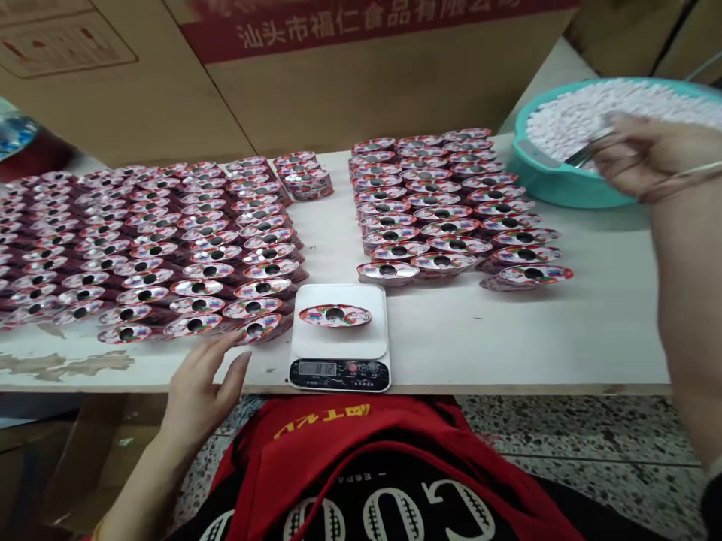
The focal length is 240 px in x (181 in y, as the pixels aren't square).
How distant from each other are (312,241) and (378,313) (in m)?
0.221

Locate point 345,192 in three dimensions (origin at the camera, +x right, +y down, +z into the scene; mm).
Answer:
(-35, -221, 499)

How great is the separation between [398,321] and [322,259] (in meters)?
0.195

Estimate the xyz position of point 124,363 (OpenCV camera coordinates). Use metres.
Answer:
(-0.412, 0.214, 0.368)

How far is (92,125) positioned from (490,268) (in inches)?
101.07

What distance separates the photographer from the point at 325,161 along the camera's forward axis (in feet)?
1.790

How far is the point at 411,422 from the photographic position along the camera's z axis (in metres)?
0.172

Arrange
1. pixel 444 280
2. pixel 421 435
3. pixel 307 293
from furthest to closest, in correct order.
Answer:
pixel 444 280 → pixel 307 293 → pixel 421 435

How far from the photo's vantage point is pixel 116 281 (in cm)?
38.1

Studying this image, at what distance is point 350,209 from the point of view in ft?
1.566

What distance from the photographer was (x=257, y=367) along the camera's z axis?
361mm

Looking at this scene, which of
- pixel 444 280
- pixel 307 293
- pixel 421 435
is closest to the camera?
pixel 421 435

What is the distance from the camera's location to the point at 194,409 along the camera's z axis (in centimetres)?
21.0

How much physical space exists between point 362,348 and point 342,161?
1.737ft

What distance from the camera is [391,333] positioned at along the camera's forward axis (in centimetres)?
37.8

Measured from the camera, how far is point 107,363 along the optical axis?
1.207 feet

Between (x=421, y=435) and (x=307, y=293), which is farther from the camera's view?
(x=307, y=293)

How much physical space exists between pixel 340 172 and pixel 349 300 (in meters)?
0.393

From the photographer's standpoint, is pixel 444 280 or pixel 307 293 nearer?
pixel 307 293

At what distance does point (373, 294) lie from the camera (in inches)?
14.42

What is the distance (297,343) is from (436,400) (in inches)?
10.70

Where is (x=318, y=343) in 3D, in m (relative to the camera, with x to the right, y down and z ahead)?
(-0.064, 0.142, 0.340)
